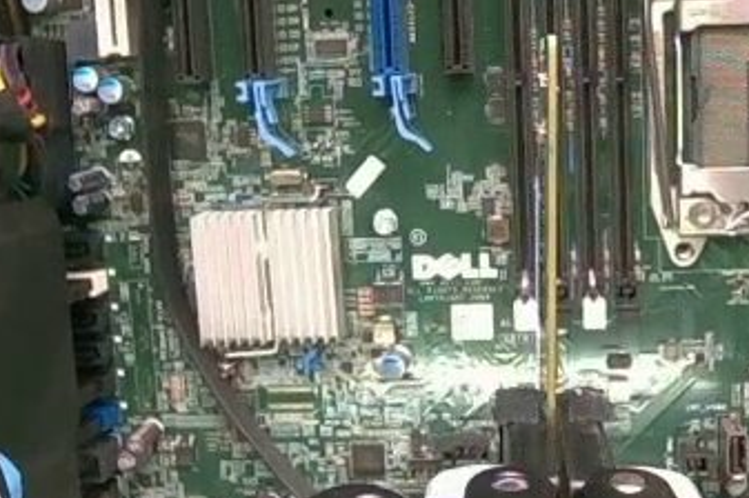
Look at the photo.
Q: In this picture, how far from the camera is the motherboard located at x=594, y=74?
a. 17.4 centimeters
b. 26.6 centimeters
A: b
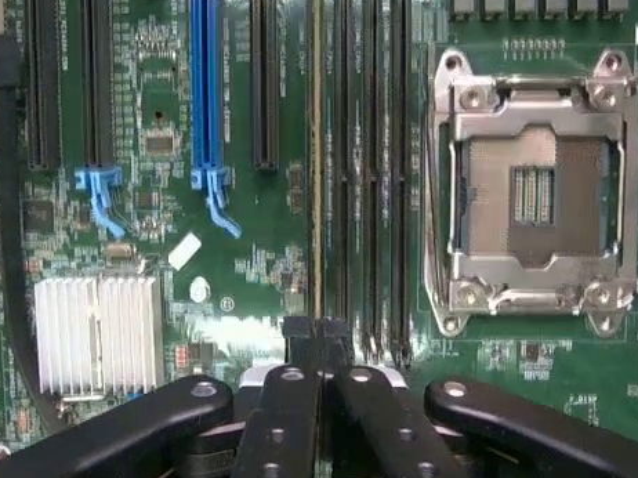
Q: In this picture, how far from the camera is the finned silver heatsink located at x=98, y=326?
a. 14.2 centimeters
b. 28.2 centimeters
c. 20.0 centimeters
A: c
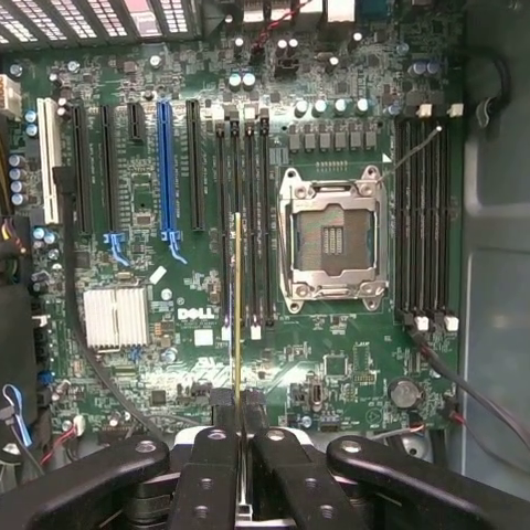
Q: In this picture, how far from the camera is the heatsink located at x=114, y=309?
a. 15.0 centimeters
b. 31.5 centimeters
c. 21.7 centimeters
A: b
